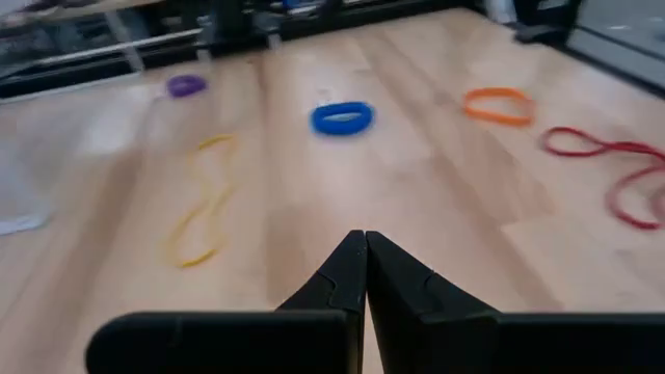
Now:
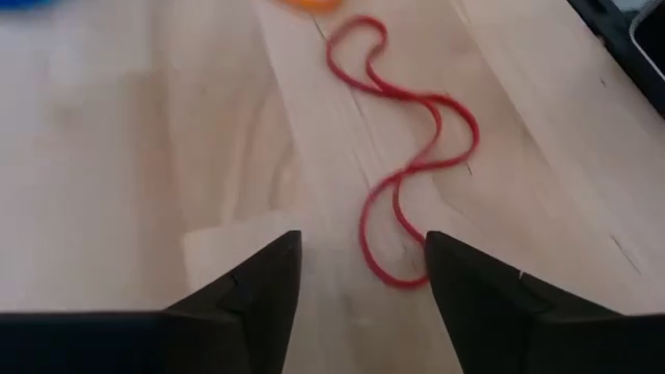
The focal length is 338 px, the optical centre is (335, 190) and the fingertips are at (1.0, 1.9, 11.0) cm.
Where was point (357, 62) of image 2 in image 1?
[570, 146]
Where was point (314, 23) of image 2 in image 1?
[522, 131]
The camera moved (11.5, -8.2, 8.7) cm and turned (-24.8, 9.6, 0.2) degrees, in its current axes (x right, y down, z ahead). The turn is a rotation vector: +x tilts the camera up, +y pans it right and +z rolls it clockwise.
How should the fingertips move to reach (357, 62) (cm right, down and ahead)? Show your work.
Match in image 1: (570, 146)
Lens distortion: small
With the camera's turn undone = (570, 146) rotated by (24.8, -9.6, -0.2) degrees = (522, -10)
Disparity in x = 522 - 357 = 165 px
Pixels from centre = 522 - 335 = 187 px
Depth = (focal length * move right - pixels from centre * move ahead) / disparity = (338 * 11.5 - 187 * 8.7) / 165 = (3887 - 1626.9) / 165 = 2260.1 / 165 = 13.7 cm
Right of the camera = (x - centre x) * depth / focal length = (357 - 335) * 13.7 / 338 = 0.9 cm
Down from the camera = (y - centre y) * depth / focal length = (62 - 190) * 13.7 / 338 = -5.2 cm
From the fingertips = (right, down, depth) - fingertips = (0.9, -5.2, 13.7) - (1.0, 1.9, 11.0) = (-0.1, -7.1, 2.7) cm
Between the fingers? no
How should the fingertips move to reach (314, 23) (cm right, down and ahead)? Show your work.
Match in image 1: (522, 131)
Lens distortion: small
With the camera's turn undone = (522, 131) rotated by (24.8, -9.6, -0.2) degrees = (479, -32)
Disparity in x = 479 - 314 = 165 px
Pixels from centre = 479 - 335 = 144 px
Depth = (focal length * move right - pixels from centre * move ahead) / disparity = (338 * 11.5 - 144 * 8.7) / 165 = (3887 - 1252.8) / 165 = 2634.2 / 165 = 16.0 cm
Right of the camera = (x - centre x) * depth / focal length = (314 - 335) * 16.0 / 338 = -1.0 cm
Down from the camera = (y - centre y) * depth / focal length = (23 - 190) * 16.0 / 338 = -7.9 cm
From the fingertips = (right, down, depth) - fingertips = (-1.0, -7.9, 16.0) - (1.0, 1.9, 11.0) = (-2.0, -9.8, 5.0) cm
Between the fingers? no
